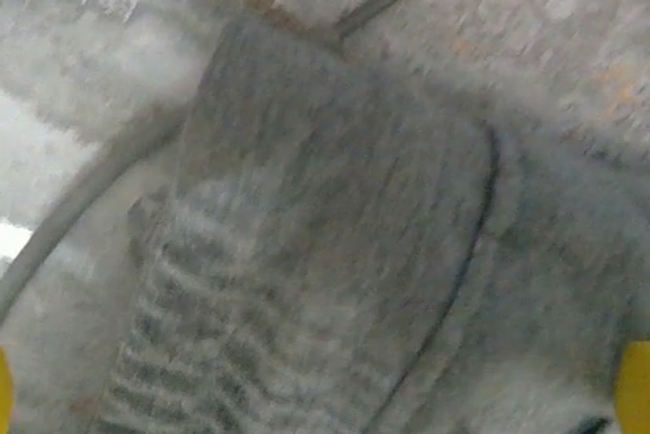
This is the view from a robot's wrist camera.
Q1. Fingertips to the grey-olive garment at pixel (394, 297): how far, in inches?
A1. About 0.9 inches from the grey-olive garment.

